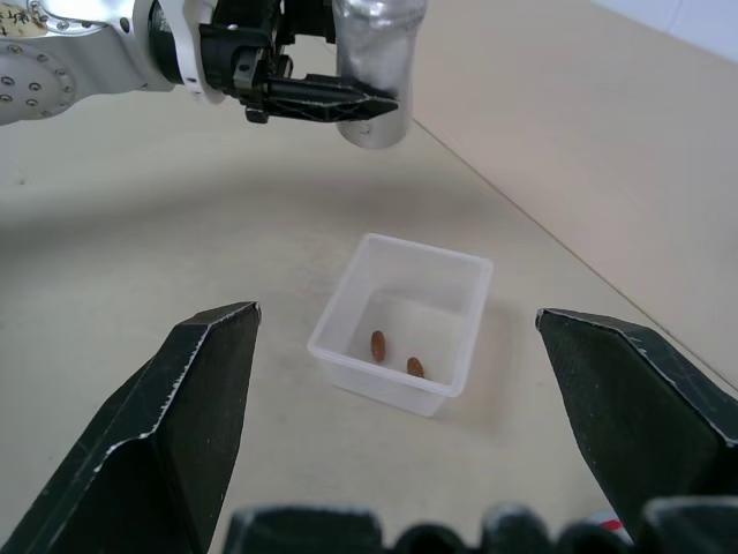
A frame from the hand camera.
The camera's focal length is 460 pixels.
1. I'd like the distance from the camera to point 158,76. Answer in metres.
approximately 0.261 metres
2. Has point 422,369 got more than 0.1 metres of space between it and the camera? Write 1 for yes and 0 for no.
1
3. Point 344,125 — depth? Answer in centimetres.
approximately 25.6 centimetres
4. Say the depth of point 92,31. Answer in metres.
approximately 0.238 metres
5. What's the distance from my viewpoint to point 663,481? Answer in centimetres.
approximately 6.6 centimetres
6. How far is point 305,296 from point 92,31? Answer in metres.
approximately 0.189 metres
